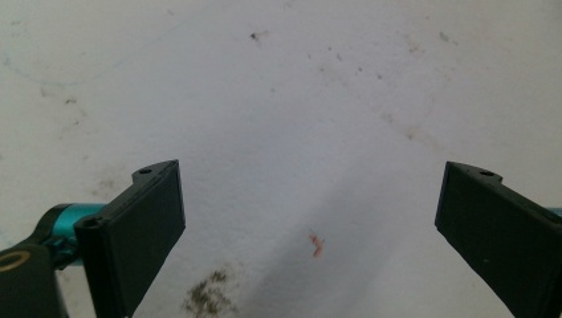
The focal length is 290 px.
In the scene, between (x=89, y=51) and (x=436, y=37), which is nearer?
(x=89, y=51)

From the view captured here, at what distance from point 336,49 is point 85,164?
16.6cm

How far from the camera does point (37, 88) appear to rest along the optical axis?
0.155 m

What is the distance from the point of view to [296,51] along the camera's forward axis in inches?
7.56

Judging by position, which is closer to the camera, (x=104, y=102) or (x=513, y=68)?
(x=104, y=102)

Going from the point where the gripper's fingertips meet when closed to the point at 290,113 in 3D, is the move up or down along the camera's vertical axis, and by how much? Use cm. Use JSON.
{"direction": "up", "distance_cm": 3.5}

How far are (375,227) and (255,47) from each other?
0.133 metres

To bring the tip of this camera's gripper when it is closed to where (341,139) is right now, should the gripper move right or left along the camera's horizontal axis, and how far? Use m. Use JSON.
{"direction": "right", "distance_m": 0.026}

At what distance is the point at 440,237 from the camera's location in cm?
15.5

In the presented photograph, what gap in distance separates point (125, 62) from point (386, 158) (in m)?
0.164

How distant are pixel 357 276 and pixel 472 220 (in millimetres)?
73

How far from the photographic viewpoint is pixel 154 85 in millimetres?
166

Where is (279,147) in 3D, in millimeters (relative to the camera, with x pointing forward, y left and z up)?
(163, 1, 6)

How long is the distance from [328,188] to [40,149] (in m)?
0.148

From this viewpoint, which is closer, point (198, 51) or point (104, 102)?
point (104, 102)

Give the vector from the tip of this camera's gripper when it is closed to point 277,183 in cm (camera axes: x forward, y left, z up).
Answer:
(4.1, 1.1, -0.6)

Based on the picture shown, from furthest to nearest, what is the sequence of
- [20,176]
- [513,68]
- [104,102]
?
[513,68], [104,102], [20,176]

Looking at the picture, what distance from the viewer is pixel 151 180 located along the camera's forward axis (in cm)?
8.0

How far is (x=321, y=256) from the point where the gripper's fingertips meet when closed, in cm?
5.2

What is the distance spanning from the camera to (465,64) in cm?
21.2

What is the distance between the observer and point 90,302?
4.00 inches

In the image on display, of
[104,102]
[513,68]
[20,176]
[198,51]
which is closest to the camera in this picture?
[20,176]

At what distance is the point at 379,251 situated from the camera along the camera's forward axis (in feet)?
0.486

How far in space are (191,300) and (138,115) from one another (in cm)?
9.9

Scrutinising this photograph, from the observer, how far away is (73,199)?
0.136 meters

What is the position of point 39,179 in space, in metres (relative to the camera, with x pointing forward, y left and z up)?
(0.137, 0.117, -0.010)

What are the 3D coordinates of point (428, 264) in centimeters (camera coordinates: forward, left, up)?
(14.9, -7.7, -5.5)
